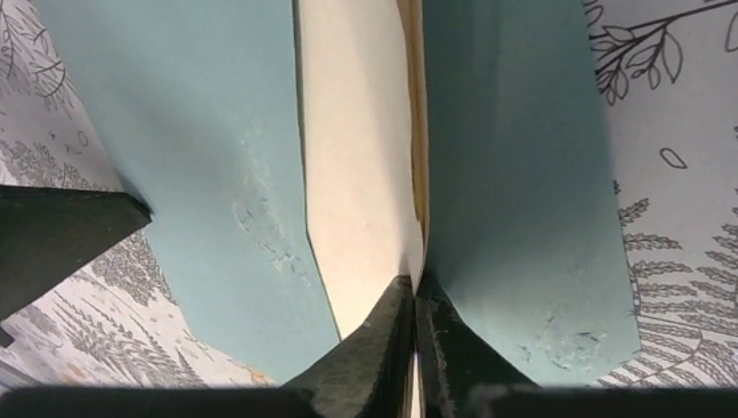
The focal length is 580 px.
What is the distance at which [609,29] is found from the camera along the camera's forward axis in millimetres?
84

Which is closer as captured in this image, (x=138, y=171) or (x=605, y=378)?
(x=605, y=378)

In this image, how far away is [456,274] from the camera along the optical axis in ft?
0.460

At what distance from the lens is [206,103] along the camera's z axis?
149 mm

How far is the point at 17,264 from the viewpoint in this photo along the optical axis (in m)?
0.201

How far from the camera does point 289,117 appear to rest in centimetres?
13.6

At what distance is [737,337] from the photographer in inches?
4.24

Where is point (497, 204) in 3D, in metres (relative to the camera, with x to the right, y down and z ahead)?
(0.027, -0.001, 0.118)

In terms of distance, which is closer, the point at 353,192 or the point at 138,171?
the point at 353,192

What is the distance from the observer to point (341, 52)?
11.5 centimetres

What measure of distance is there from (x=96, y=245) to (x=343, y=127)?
0.121m

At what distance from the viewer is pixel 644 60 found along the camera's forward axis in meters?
0.084

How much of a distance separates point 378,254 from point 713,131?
88mm

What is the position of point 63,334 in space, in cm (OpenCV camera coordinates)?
(-20.6, 8.5, 40.5)

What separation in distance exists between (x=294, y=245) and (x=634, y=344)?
0.096 meters

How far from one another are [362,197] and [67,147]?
0.409 ft

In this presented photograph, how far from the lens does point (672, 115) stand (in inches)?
3.44

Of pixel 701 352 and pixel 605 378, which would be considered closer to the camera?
pixel 701 352

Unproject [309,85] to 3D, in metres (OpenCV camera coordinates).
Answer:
(-0.013, -0.026, 0.126)

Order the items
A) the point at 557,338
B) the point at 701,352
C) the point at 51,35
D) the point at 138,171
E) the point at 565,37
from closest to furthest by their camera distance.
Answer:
1. the point at 565,37
2. the point at 701,352
3. the point at 557,338
4. the point at 51,35
5. the point at 138,171

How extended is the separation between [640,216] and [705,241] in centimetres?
1.2

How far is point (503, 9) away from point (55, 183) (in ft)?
0.670

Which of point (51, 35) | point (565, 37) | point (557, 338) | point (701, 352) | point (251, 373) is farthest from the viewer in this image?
point (251, 373)
